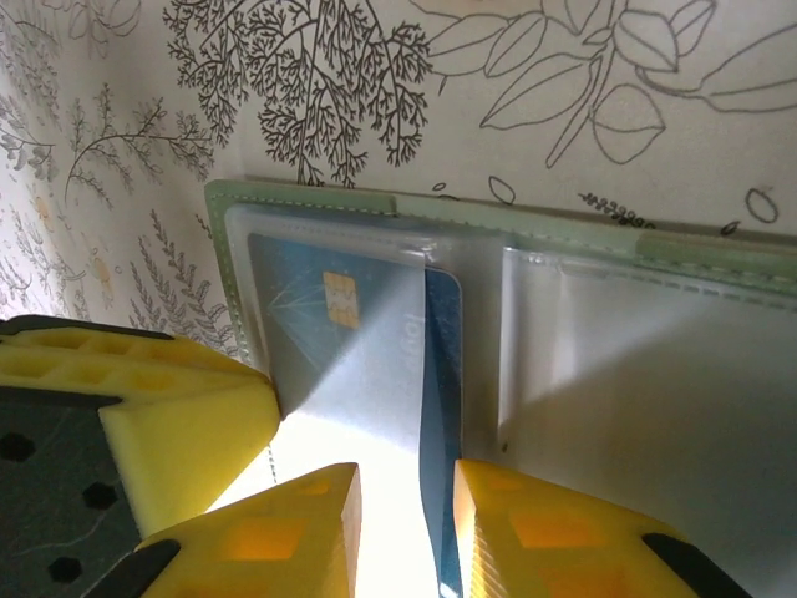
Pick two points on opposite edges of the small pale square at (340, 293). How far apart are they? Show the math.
Real size: about 1.0 cm
Edge pixels: (339, 274), (344, 325)
Size in pixels = sqrt((344 - 339)^2 + (325 - 274)^2) = 51 px
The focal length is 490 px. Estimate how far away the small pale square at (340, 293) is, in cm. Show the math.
Depth = focal length * real size / size in pixels = 490 * 1.0 / 51 = 9.6 cm
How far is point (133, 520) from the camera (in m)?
0.098
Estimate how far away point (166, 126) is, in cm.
13.6
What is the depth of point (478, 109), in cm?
7.6
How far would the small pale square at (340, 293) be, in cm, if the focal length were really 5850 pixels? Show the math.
Depth = focal length * real size / size in pixels = 5850 * 1.0 / 51 = 114.7 cm
